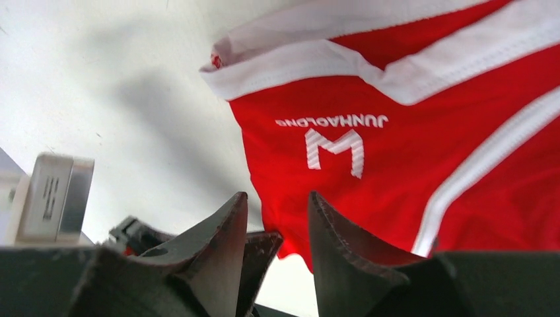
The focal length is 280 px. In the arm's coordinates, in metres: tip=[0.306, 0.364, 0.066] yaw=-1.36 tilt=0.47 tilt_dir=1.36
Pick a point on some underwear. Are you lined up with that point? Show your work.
Underwear: pixel (396, 152)
Going straight down, the gripper lands at: (303, 149)
Error right in the image ≈ 0.052 m
Error up in the image ≈ 0.013 m
Image right, in the arm's axes = (cos(yaw), sin(yaw)) = (cos(-1.36), sin(-1.36)) = (0.209, -0.978)
Image up, in the arm's axes = (-sin(yaw), cos(yaw)) = (0.978, 0.209)
Move = error right × image right + error up × image up = 0.052 × (0.209, -0.978) + 0.013 × (0.978, 0.209) = (0.024, -0.048) m
Target = tip + move = (0.306, 0.364) + (0.024, -0.048) = (0.330, 0.316) m
Length of the move = √(0.024² + (-0.048)²) = 0.054 m
Lined up (within 0.02 m)? 0.054 ≥ 0.02, so no
